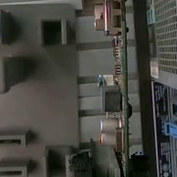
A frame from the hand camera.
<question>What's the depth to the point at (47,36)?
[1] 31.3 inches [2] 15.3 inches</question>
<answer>[2]</answer>
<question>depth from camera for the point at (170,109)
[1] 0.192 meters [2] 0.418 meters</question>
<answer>[2]</answer>
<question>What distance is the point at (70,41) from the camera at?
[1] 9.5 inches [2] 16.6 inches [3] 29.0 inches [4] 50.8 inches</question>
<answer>[2]</answer>
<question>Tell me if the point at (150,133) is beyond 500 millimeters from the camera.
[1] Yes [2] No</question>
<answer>[2]</answer>
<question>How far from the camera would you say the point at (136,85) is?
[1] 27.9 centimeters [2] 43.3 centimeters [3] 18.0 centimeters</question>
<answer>[2]</answer>
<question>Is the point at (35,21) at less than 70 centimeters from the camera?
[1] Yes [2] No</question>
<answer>[1]</answer>
